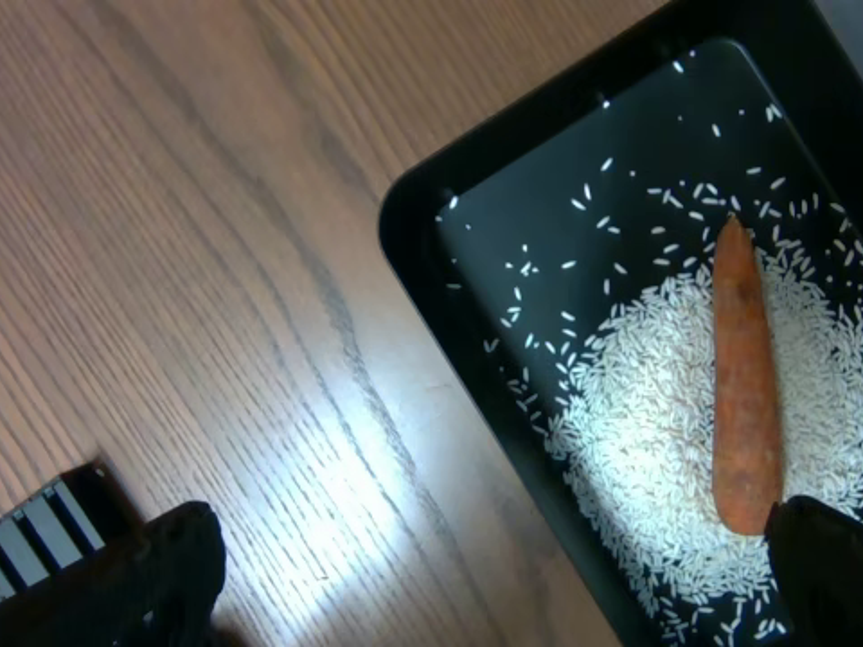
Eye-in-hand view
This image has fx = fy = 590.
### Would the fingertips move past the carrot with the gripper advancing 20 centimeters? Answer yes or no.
yes

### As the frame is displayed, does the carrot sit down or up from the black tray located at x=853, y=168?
down

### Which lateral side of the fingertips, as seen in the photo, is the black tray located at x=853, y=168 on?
right

